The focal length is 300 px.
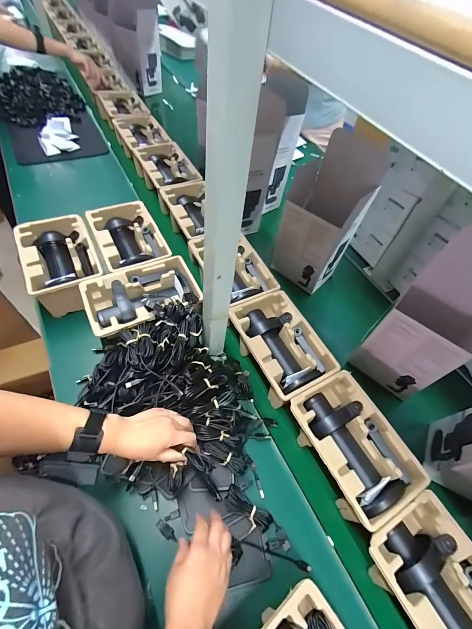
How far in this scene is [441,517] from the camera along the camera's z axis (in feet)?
1.52

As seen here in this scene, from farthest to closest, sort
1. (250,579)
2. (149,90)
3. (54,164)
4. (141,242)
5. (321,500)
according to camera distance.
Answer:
(149,90)
(54,164)
(141,242)
(321,500)
(250,579)

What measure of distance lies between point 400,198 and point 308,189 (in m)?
0.24

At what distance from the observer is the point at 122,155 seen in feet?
3.79

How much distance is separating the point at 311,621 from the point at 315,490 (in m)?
0.22

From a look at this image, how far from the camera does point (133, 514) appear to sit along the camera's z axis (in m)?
0.52

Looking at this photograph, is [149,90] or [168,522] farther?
[149,90]

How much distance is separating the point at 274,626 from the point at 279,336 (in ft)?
1.47

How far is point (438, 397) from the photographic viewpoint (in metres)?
0.73

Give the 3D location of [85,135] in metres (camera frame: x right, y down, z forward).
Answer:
(-0.582, -0.700, 1.175)

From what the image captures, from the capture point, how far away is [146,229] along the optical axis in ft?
2.50

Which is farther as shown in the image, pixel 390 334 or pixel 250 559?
pixel 390 334

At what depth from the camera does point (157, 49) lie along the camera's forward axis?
156.4cm

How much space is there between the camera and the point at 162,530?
50.4 centimetres

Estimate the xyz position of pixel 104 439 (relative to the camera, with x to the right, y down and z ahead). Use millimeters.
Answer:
(-183, 174, 428)

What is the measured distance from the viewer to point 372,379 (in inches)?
27.83

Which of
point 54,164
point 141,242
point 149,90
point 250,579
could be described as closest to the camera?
point 250,579

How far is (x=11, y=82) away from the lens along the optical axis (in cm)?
131.6

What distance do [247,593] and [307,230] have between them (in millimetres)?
690

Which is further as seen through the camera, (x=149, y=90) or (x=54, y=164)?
(x=149, y=90)

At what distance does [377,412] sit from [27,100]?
5.589ft

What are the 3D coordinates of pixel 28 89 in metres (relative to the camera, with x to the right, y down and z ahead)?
(-0.903, -0.984, 1.325)

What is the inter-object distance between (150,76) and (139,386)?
1573 mm
